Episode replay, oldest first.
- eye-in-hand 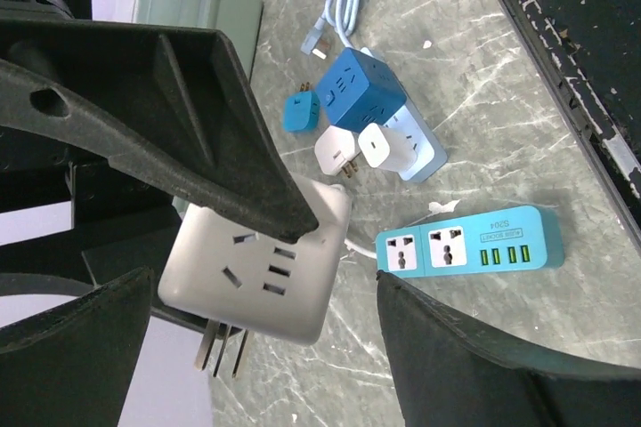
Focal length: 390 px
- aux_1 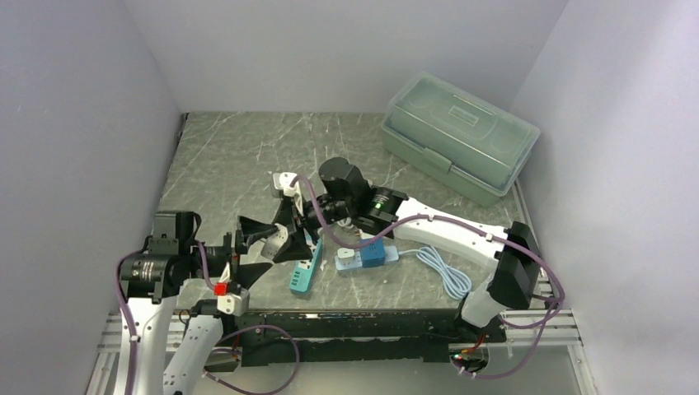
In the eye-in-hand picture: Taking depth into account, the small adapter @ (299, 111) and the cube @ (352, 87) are 184 millimeters apart.
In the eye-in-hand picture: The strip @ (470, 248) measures 48 millimeters across.
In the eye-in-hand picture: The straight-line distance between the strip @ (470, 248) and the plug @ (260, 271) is 258 millimeters.
